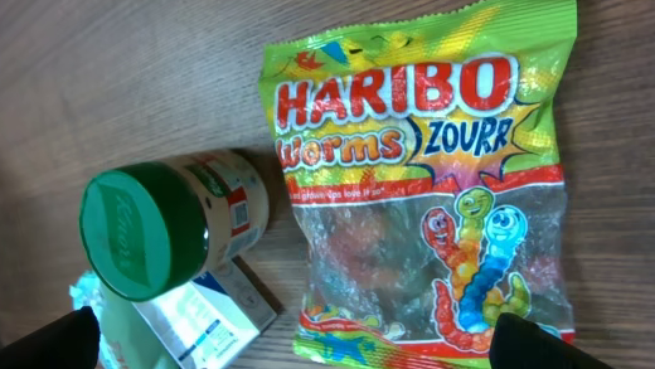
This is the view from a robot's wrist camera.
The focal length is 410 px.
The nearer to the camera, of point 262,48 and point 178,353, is point 262,48.
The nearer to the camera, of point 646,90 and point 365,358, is point 646,90.
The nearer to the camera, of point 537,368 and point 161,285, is point 537,368.
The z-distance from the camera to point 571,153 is 7.0 inches.
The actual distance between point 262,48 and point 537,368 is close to 8.0 inches.
